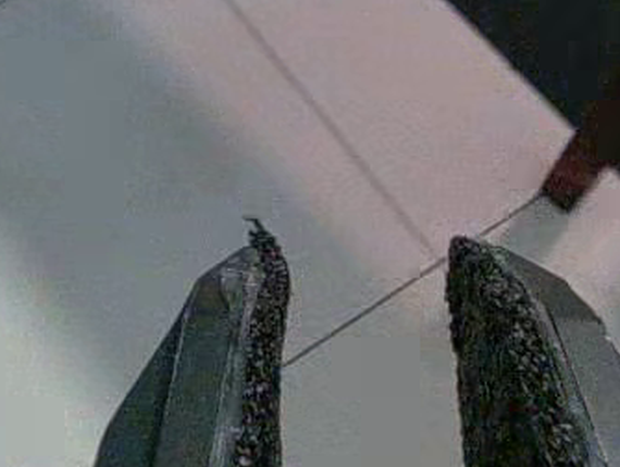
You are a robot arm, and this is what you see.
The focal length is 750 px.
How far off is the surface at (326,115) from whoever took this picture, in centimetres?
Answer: 83 cm
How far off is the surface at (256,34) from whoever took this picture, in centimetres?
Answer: 87 cm
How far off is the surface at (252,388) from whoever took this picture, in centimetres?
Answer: 8 cm
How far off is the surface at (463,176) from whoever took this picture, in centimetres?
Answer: 80 cm
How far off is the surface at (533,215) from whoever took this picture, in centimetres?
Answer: 78 cm
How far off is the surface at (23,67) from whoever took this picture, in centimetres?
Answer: 86 cm
